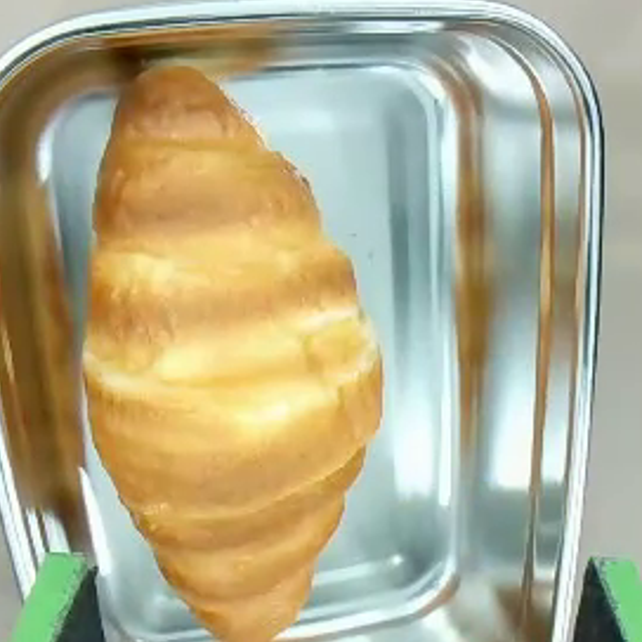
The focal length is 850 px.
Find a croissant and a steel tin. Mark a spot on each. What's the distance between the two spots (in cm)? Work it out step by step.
Croissant: at (225, 383), depth: about 17.1 cm
Steel tin: at (525, 461), depth: about 20.7 cm
Gap across the image: about 7.2 cm
Depth gap = 20.7 - 17.1 = 3.6 cm
Total distance = sqrt(gap across the image^2 + depth gap^2) = sqrt(7.2^2 + 3.6^2) = 8.0 cm
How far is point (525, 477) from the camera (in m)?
0.208
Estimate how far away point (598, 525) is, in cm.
27.0
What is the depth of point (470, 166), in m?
0.206
